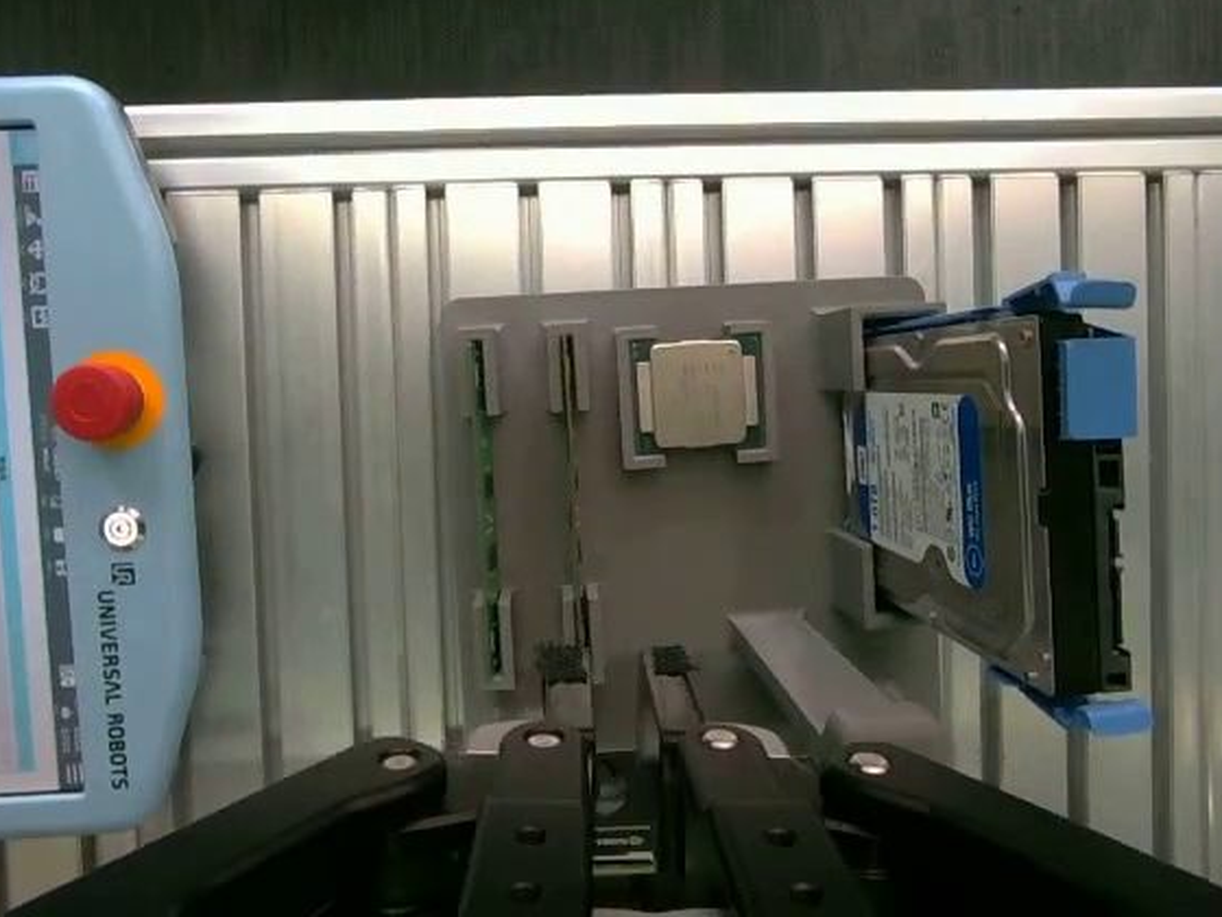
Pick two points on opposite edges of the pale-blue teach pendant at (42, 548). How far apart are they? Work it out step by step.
Physical size ≈ 29.3 cm
Edges: (42, 77), (42, 835)
Apparent size = 835 - 77 = 758 px
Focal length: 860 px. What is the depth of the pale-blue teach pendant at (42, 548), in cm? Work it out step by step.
Distance from the camera = focal length × physical size / apparent size = 860 × 29.3 / 758 = 33.2 cm
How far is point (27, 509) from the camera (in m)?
0.33
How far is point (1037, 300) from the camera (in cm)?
23.3
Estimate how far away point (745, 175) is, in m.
0.38
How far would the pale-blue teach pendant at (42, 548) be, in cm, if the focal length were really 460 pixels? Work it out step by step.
Distance from the camera = focal length × physical size / apparent size = 460 × 29.3 / 758 = 17.8 cm
